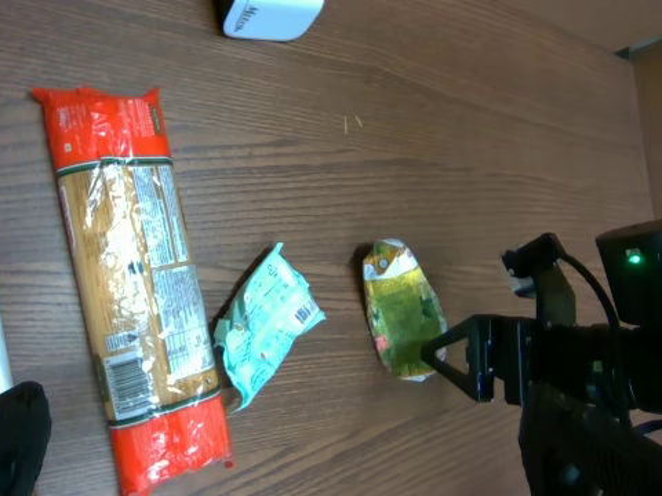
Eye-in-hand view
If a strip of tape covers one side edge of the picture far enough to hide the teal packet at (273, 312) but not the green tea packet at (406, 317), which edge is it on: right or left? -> Left.
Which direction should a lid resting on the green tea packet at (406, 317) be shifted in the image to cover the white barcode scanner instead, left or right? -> Left.
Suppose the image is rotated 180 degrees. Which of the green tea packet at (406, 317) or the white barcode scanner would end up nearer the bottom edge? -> The white barcode scanner.
